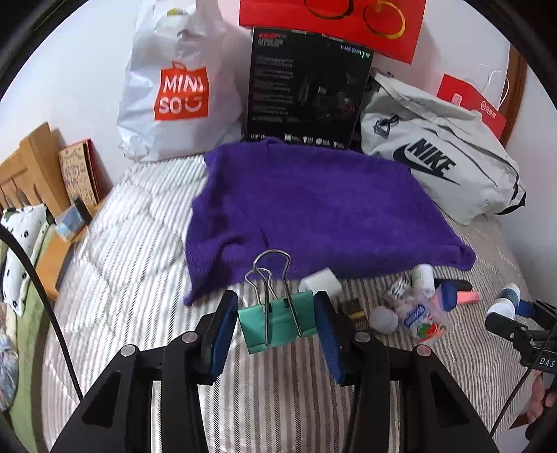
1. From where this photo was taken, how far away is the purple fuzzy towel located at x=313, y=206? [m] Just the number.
0.276
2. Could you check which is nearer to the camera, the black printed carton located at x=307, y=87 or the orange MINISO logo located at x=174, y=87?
orange MINISO logo
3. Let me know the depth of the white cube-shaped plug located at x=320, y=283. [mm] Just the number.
182
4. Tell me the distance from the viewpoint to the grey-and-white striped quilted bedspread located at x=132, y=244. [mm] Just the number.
218
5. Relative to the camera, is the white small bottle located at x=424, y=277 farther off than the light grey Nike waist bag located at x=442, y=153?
no
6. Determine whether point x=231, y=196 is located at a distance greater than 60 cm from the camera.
no
